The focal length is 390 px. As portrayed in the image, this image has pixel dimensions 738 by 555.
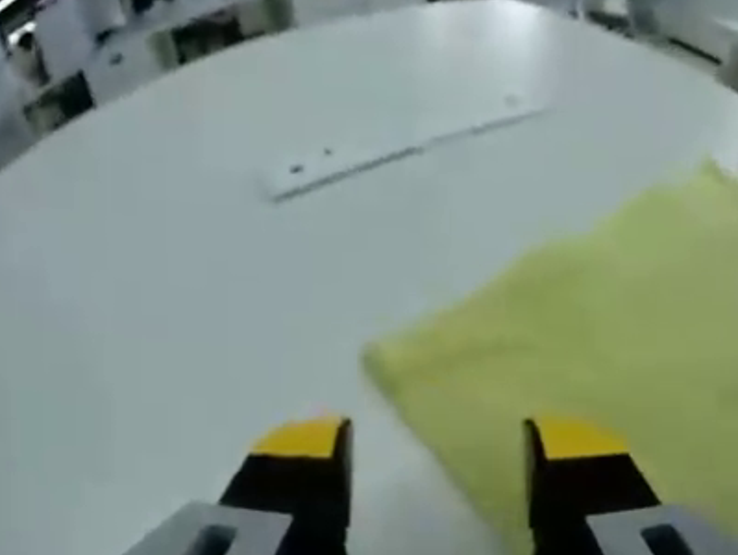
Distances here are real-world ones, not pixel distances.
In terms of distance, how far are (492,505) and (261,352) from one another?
0.140 metres

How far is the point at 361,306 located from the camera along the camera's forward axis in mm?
222

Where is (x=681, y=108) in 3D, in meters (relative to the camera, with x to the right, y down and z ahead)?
(0.390, -0.216, 0.349)

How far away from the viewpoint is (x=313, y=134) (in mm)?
362

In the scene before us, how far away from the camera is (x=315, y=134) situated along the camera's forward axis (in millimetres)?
362

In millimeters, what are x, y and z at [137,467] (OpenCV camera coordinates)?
(-130, 102, 169)

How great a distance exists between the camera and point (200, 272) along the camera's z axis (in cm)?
25.8

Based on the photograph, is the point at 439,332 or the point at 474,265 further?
the point at 474,265

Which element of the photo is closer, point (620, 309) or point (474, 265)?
point (620, 309)

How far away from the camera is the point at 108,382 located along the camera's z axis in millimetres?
207

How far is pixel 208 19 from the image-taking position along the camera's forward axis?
127.62 inches

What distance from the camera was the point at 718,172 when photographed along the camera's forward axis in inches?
10.04

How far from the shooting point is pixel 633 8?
6.987 ft

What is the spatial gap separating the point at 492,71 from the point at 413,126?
187 millimetres

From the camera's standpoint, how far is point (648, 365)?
0.162m

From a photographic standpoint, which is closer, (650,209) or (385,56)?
(650,209)

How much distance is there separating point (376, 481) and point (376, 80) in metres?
0.434

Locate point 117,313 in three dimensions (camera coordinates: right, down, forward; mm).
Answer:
(-185, 28, 244)

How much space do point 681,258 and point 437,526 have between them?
0.223m

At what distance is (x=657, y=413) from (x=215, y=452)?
21.9 cm

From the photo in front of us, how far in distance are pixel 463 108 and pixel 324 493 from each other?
0.377m

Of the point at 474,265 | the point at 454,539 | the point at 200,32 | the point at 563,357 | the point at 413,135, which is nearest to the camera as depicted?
the point at 454,539

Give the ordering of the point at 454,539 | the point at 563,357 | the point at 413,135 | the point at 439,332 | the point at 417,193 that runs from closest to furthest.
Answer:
the point at 454,539 → the point at 563,357 → the point at 439,332 → the point at 417,193 → the point at 413,135
